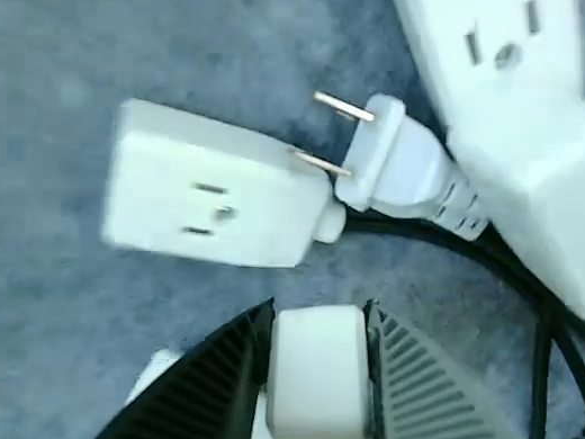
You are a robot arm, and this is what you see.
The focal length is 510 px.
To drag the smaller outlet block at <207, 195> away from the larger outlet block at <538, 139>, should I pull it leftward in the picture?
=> yes
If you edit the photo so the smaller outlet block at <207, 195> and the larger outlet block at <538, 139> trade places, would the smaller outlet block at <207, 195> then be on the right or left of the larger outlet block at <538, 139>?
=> right
